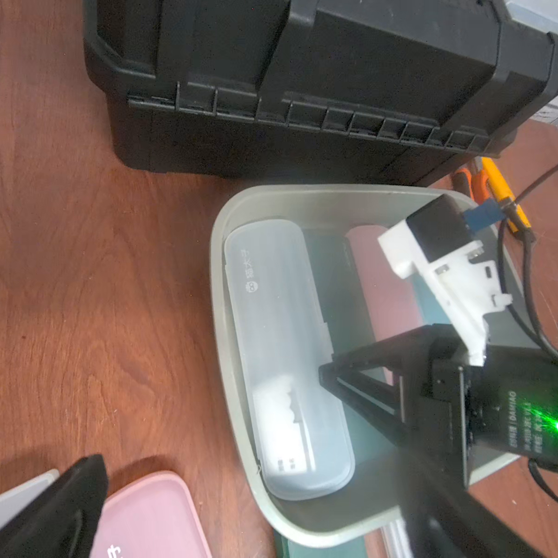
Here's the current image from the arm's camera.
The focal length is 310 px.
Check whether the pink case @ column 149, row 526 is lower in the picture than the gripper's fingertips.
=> yes
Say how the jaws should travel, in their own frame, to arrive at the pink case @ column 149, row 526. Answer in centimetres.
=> 7.2 left, 14.7 down, 6.1 forward
